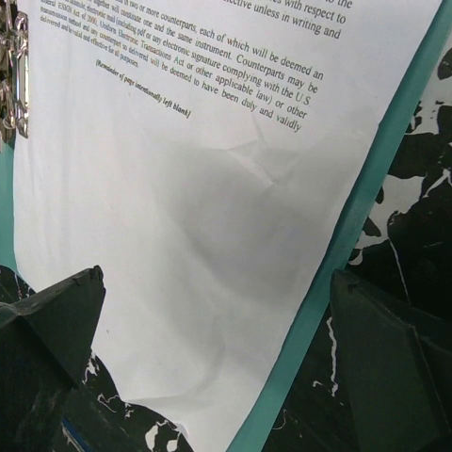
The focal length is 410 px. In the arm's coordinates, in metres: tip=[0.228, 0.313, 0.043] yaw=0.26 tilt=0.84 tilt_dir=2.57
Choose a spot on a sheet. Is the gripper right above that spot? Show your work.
Sheet: pixel (210, 101)
Going straight down, the gripper lands at: (253, 258)
Gap right in the picture ≈ -0.019 m
Gap up in the picture ≈ 0.063 m
Picture right, in the arm's axes = (cos(yaw), sin(yaw)) = (cos(0.26), sin(0.26)) = (0.966, 0.257)
Picture up, in the arm's axes = (-sin(yaw), cos(yaw)) = (-0.257, 0.966)
Move = gap right × picture right + gap up × picture up = -0.019 × (0.966, 0.257) + 0.063 × (-0.257, 0.966) = (-0.035, 0.056) m
New position = tip + move = (0.228, 0.313) + (-0.035, 0.056) = (0.193, 0.369) m
Distance to move = √((-0.035)² + 0.056²) = 0.066 m
Lined up (within 0.02 m)? 0.066 ≥ 0.02, so no
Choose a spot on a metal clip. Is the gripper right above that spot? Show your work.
Metal clip: pixel (8, 21)
Going straight down, the gripper lands at: (253, 258)
Gap right in the picture ≈ -0.164 m
Gap up in the picture ≈ 0.109 m
Picture right, in the arm's axes = (cos(yaw), sin(yaw)) = (cos(0.26), sin(0.26)) = (0.966, 0.257)
Picture up, in the arm's axes = (-sin(yaw), cos(yaw)) = (-0.257, 0.966)
Move = gap right × picture right + gap up × picture up = -0.164 × (0.966, 0.257) + 0.109 × (-0.257, 0.966) = (-0.186, 0.063) m
New position = tip + move = (0.228, 0.313) + (-0.186, 0.063) = (0.042, 0.376) m
Distance to move = √((-0.186)² + 0.063²) = 0.196 m
Lined up (within 0.02 m)? 0.196 ≥ 0.02, so no
